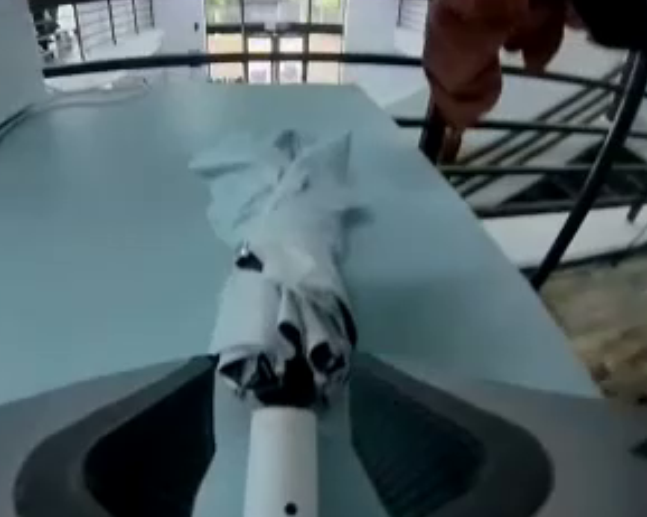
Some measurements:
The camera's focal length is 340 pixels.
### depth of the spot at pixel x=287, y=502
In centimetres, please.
I'd estimate 13.5 centimetres.

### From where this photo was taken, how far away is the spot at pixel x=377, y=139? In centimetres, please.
Around 45.5 centimetres.

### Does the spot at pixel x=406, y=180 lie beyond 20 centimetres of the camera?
Yes.

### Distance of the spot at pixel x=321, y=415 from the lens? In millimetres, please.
Around 188 millimetres.

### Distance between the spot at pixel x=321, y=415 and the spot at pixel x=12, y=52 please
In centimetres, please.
Somewhere around 69.2 centimetres.

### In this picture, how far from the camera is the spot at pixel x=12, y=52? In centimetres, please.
Its depth is about 36.2 centimetres.

